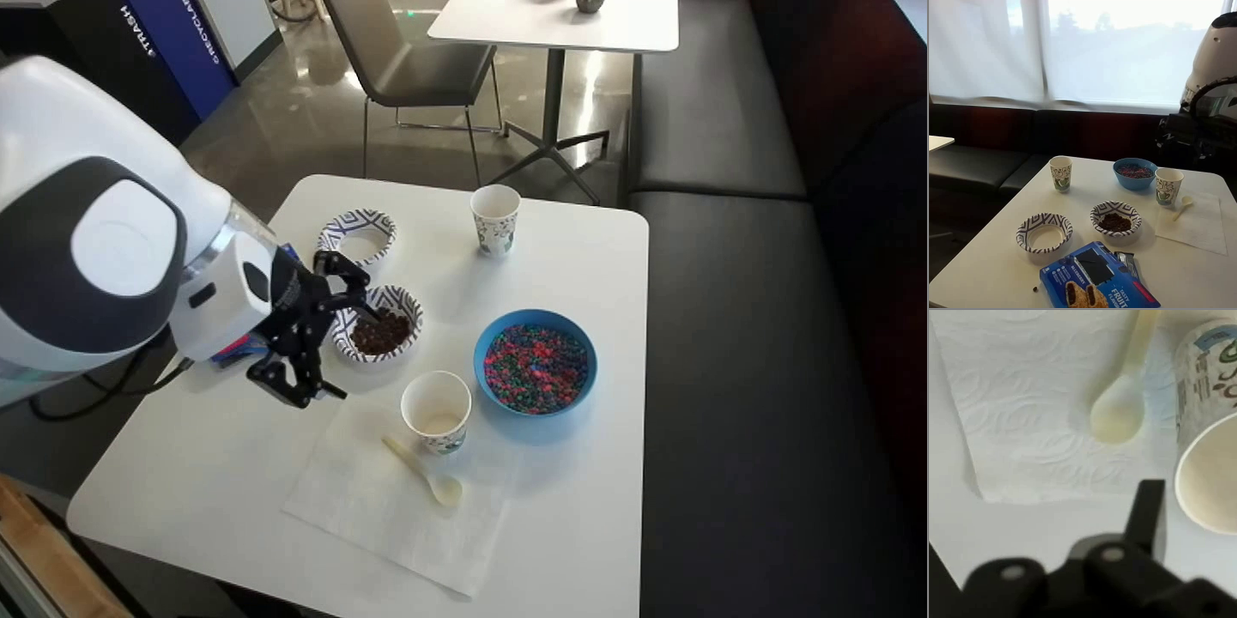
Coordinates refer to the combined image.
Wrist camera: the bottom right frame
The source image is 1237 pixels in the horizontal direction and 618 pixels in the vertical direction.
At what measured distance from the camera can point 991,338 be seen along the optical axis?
342 mm

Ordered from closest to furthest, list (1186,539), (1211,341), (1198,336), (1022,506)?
(1211,341), (1198,336), (1022,506), (1186,539)

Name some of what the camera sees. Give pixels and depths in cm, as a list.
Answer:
- spoon [1142,334]: 33.4 cm

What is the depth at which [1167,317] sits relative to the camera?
33.1cm

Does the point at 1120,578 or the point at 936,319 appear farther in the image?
the point at 936,319

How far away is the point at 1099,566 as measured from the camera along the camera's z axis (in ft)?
0.373

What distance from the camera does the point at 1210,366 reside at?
27.5 centimetres

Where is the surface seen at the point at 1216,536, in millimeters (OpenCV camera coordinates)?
(113, 63, 466)

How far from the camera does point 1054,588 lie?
11.7 centimetres

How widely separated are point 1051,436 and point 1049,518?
8.3 centimetres

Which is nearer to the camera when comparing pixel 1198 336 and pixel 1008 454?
pixel 1198 336

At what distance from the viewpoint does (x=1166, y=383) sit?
0.362 m

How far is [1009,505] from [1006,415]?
84mm

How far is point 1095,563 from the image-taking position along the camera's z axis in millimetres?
115

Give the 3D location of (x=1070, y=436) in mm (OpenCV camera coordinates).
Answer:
(-8, -19, 392)

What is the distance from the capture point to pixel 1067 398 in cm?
37.1

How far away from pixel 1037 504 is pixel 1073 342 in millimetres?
142

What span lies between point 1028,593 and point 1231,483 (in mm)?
191
